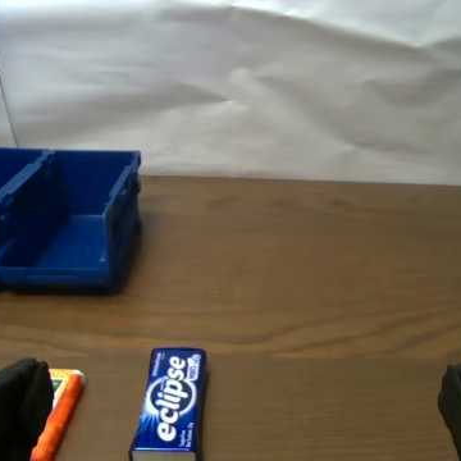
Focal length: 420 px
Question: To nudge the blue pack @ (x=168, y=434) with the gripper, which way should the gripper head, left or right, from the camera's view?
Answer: left

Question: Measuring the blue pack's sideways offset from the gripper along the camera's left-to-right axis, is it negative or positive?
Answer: negative

